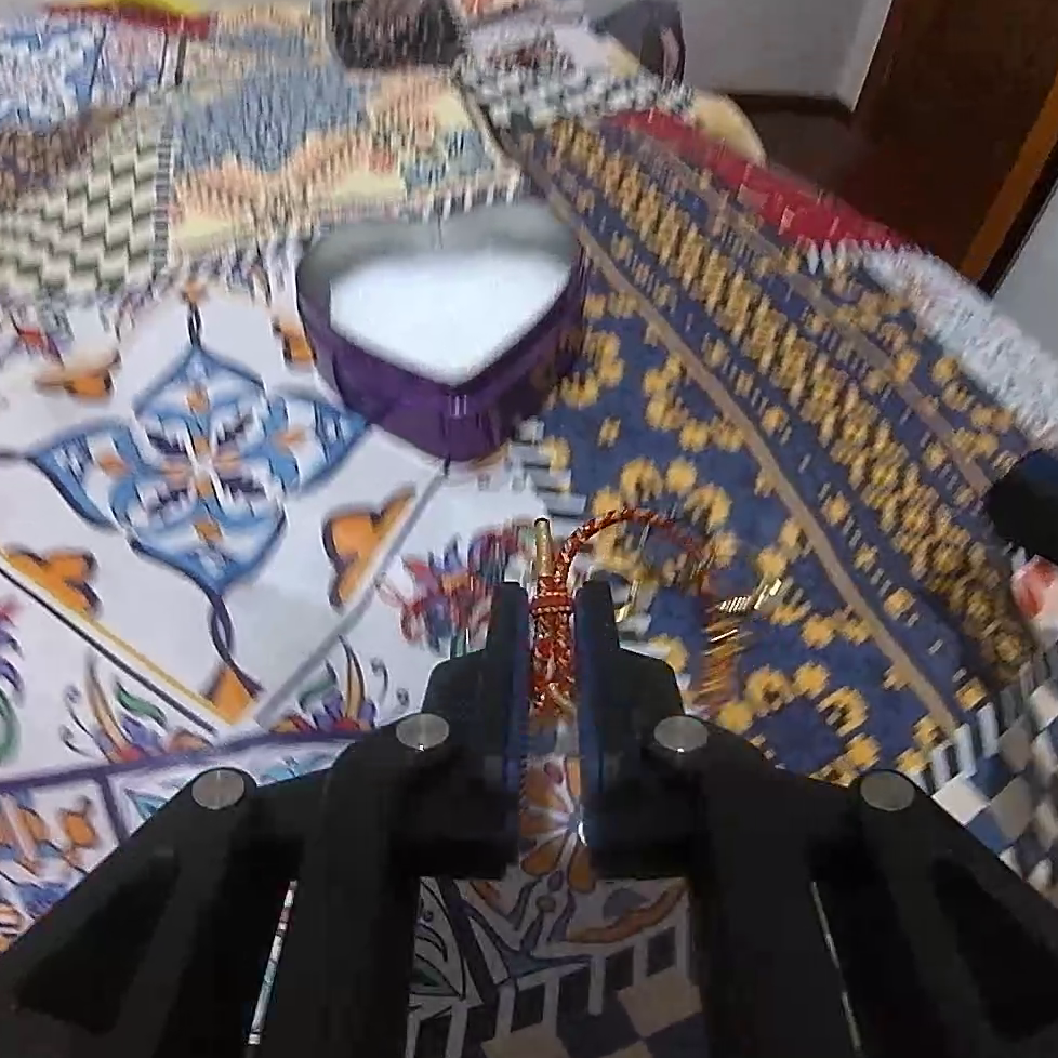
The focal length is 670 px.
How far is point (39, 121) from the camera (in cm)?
38.4
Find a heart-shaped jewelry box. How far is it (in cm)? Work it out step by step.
Pixel: (442, 327)
Edge pixels: (315, 354), (583, 318)
Size in the image = √((583 − 315)² + (354 − 318)²) = 270 px
Physical size ≈ 8.8 cm
Distance = focal length × physical size ÷ size in the image = 670 × 8.8 ÷ 270 = 21.8 cm
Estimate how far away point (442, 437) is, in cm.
19.5
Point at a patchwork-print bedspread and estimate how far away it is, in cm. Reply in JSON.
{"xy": [106, 557], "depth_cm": 14.9}
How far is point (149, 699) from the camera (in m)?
0.120
